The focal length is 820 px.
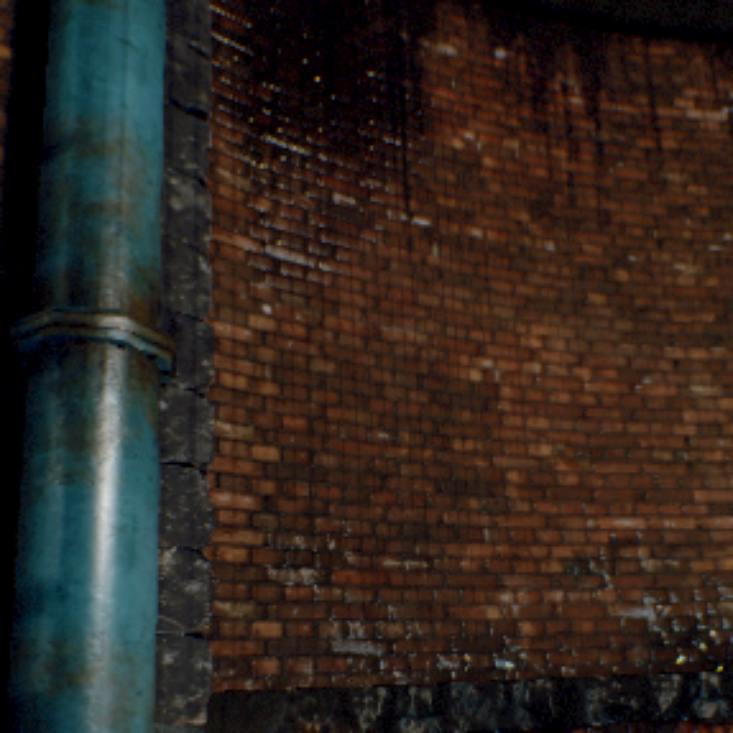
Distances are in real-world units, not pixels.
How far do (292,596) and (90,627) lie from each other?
1319 millimetres

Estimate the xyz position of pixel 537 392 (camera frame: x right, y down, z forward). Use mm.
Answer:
(1098, 196, 5163)

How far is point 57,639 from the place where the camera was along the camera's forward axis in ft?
9.40

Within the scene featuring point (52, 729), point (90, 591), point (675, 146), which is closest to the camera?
point (52, 729)

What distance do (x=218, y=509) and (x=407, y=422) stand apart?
4.16ft

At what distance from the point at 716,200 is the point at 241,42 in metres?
3.40

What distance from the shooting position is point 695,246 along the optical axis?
5.87 metres

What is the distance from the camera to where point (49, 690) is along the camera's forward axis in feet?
9.16

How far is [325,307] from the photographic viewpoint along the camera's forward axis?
4.83 metres

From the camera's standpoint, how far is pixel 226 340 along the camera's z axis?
443cm

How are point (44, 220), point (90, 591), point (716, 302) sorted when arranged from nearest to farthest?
point (90, 591) < point (44, 220) < point (716, 302)

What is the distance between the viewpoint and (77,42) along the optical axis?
393 cm

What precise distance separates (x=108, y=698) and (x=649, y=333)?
13.7 feet

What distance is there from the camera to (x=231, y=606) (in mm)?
3872

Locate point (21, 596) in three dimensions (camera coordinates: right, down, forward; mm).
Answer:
(-1250, 861, 2999)

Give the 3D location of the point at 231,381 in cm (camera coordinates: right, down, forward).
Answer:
(-68, 12, 436)

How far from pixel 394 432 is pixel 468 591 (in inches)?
39.4

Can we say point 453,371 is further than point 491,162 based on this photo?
No

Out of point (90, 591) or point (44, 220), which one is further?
point (44, 220)

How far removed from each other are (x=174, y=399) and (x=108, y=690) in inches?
57.7

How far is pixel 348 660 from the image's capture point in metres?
4.04

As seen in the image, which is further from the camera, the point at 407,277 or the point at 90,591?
the point at 407,277

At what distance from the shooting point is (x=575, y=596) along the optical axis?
465 centimetres
